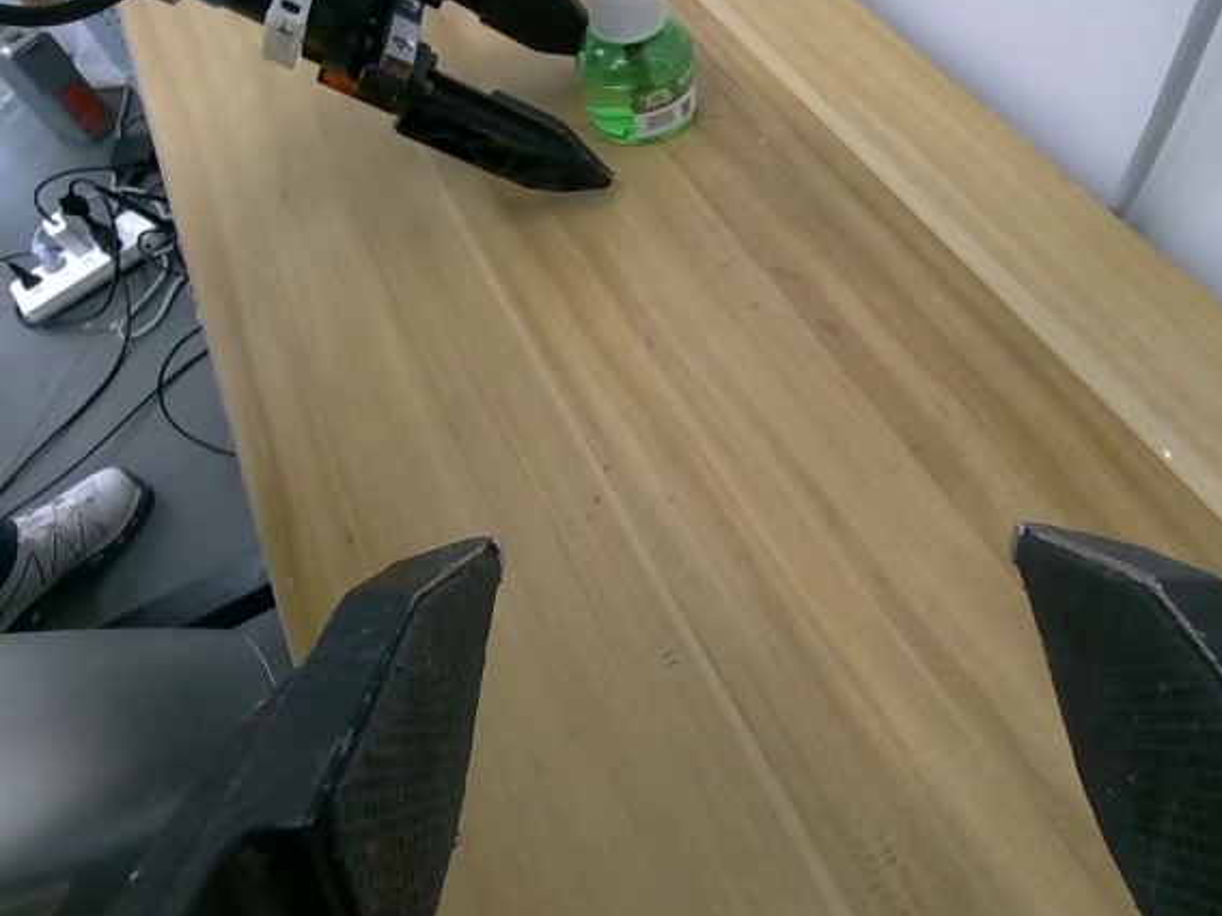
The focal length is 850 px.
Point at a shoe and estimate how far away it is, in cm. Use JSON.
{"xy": [61, 537], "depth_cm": 92.3}
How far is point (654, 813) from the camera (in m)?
0.215
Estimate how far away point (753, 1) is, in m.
0.389
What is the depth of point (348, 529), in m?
0.275
